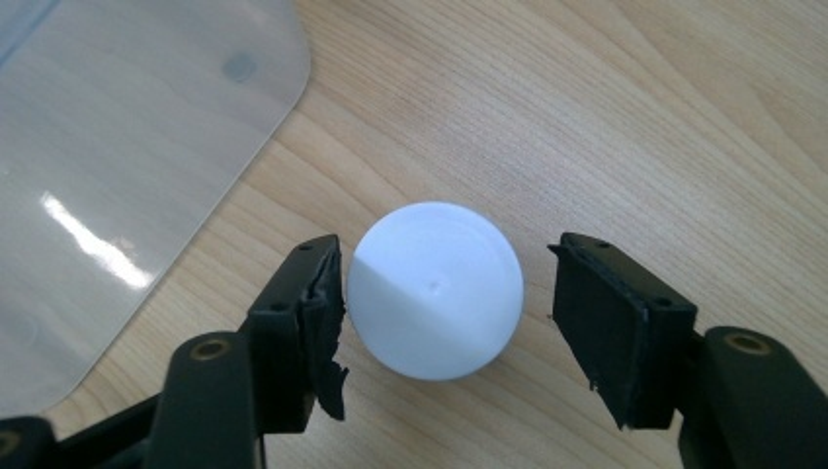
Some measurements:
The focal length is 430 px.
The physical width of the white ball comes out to 39 mm.
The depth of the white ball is 96 mm.
